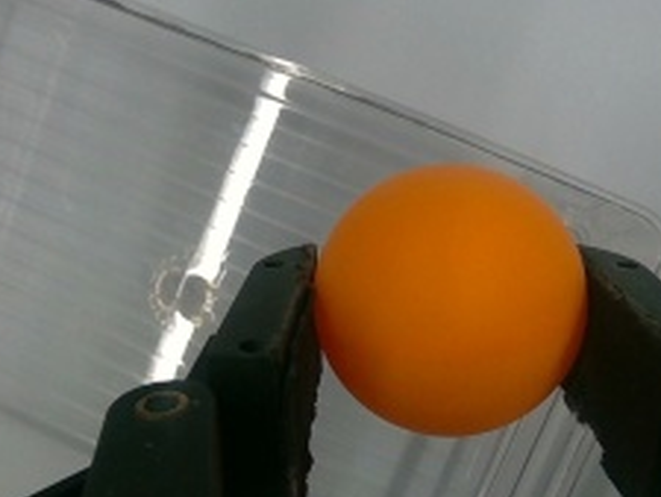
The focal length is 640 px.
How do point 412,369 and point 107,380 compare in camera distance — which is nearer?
point 412,369

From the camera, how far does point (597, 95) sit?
0.677ft

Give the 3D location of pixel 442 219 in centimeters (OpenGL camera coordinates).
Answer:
(1.4, 0.4, -7.8)

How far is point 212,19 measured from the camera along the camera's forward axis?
0.236 meters

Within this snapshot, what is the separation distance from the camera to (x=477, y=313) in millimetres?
73

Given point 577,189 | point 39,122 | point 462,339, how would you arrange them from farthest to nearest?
point 39,122 > point 577,189 > point 462,339

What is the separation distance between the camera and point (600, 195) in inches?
8.16

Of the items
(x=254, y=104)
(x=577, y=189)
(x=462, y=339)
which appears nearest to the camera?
(x=462, y=339)

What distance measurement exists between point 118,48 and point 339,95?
85 millimetres

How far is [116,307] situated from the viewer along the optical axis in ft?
0.820

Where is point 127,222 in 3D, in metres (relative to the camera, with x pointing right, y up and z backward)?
(-0.075, 0.010, -0.246)

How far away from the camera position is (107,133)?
0.246m

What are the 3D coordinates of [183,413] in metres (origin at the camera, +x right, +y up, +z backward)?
(-0.014, -0.016, -0.063)

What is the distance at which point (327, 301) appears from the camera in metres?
0.083

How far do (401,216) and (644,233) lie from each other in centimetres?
15.9

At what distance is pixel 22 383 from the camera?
262 mm

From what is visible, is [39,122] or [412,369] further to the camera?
[39,122]

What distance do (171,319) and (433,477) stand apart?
0.113m

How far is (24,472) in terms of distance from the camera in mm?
265

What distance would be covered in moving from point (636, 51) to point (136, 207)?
7.26 inches

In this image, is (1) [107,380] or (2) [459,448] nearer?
(2) [459,448]

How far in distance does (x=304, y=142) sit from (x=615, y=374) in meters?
0.170

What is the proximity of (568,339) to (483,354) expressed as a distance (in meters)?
0.013
